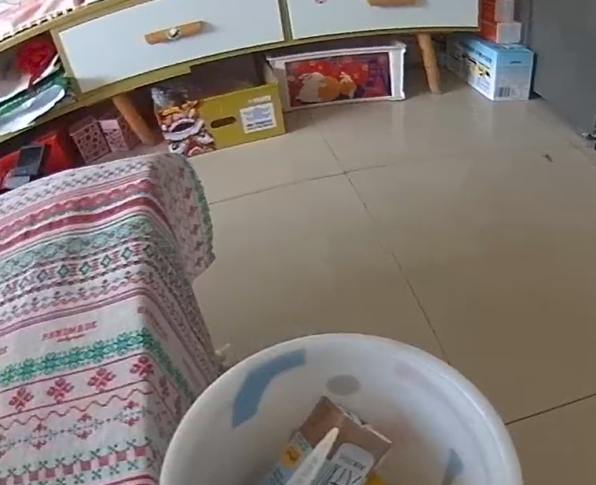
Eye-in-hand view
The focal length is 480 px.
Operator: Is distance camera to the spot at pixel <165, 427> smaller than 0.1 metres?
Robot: No.
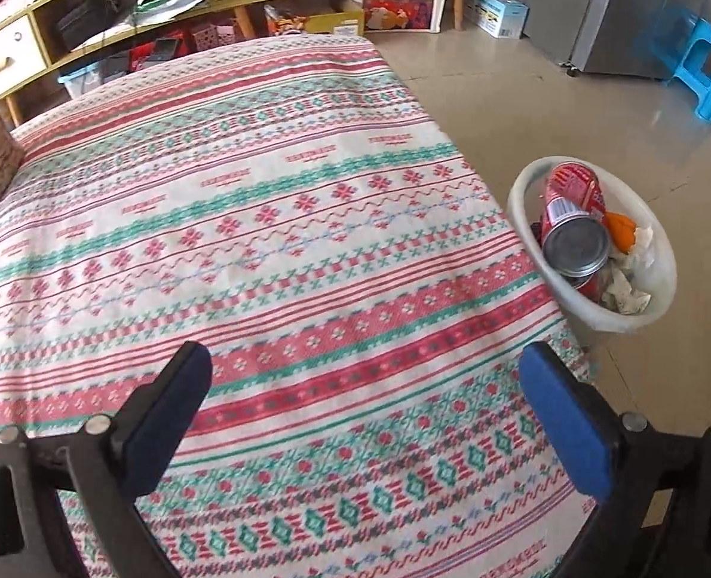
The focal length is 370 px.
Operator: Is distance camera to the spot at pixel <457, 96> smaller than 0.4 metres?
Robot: No.
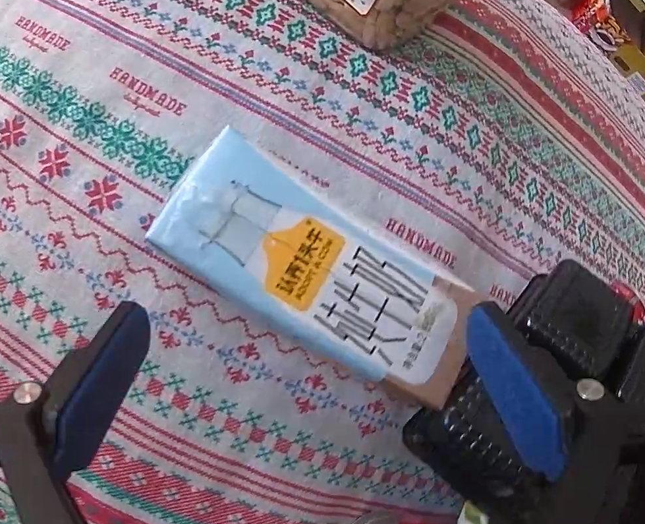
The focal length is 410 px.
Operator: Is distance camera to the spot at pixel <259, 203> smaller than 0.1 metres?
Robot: No.
